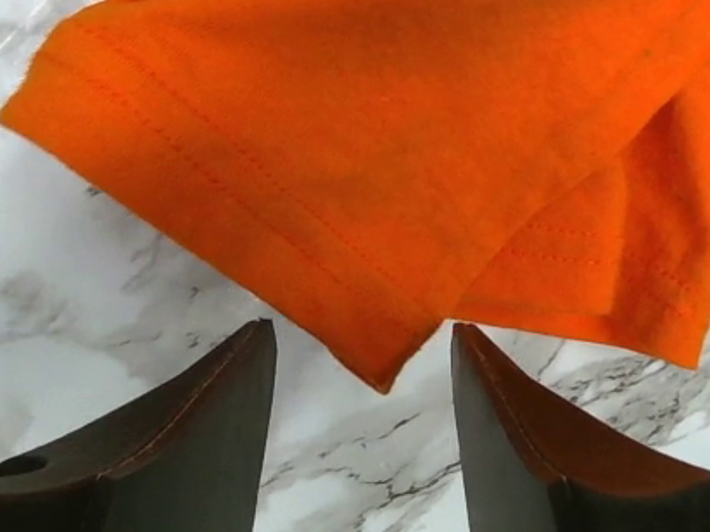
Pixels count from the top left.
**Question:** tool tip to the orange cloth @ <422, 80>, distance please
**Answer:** 5.7 centimeters

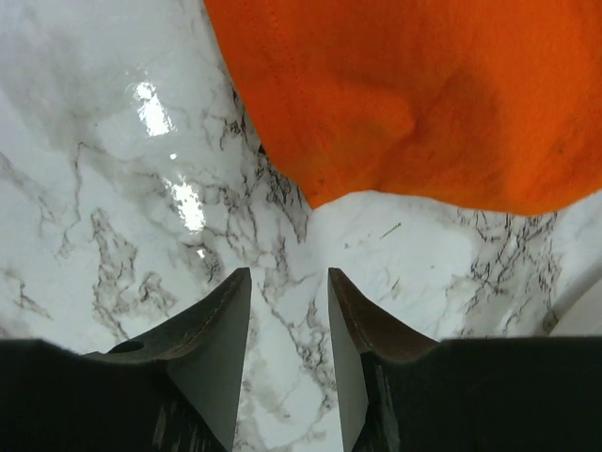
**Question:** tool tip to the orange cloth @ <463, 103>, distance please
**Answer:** 8.8 centimeters

